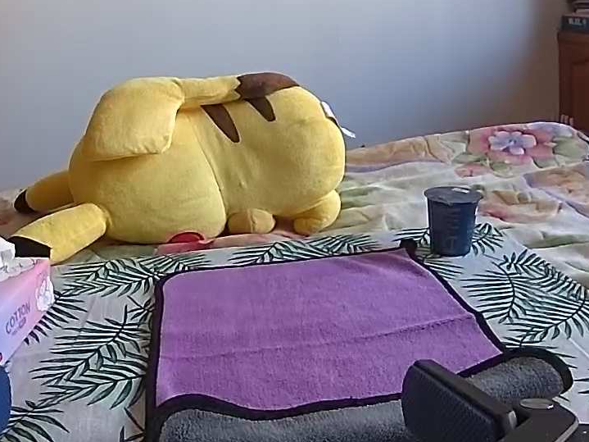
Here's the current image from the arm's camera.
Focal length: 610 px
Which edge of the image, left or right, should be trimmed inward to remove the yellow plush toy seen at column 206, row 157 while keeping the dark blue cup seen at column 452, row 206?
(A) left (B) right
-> A
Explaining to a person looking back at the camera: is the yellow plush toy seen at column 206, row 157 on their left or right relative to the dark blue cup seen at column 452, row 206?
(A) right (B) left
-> A
